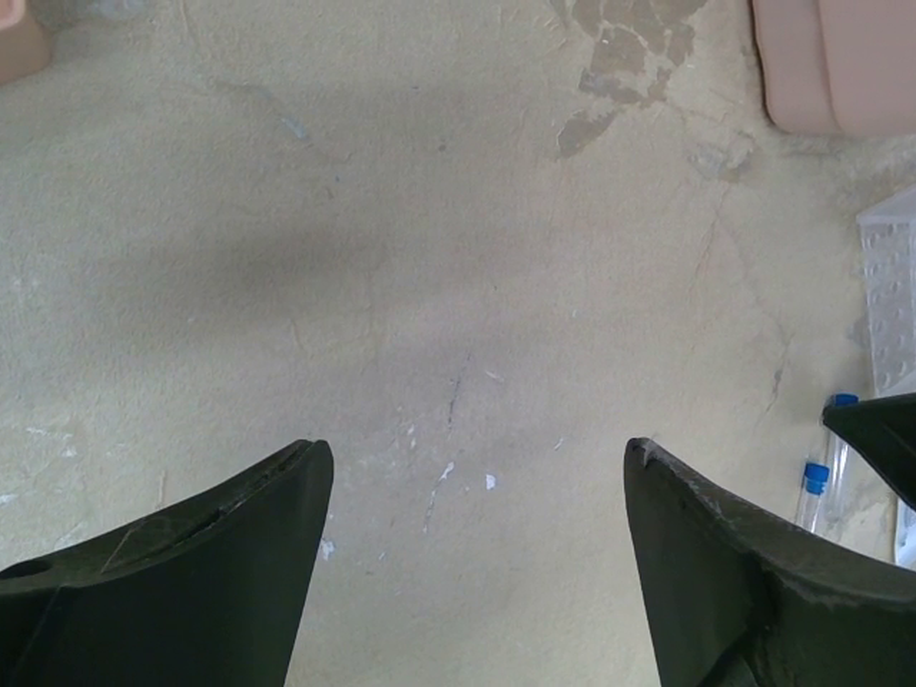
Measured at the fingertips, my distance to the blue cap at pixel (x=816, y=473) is 29.9cm.
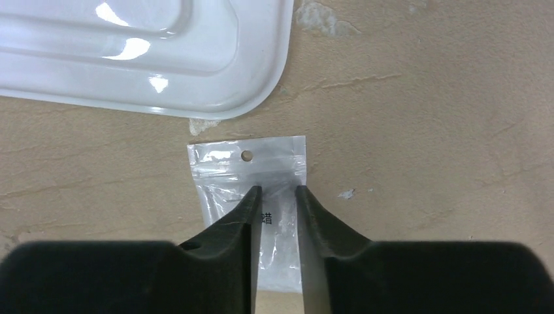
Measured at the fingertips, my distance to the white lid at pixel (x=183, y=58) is 7.7cm.
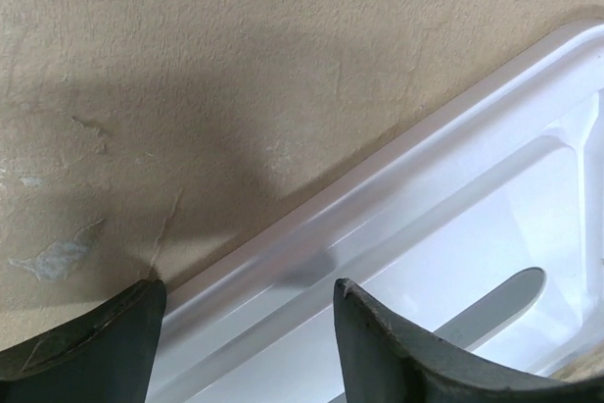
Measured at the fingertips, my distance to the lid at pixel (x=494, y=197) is 11.0cm.
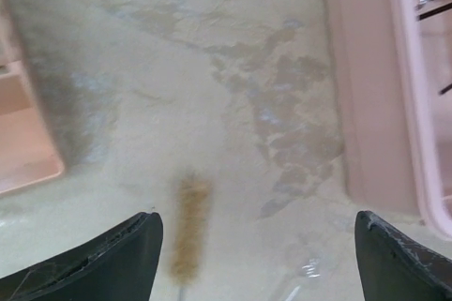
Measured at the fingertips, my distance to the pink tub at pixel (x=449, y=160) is 39.4cm.
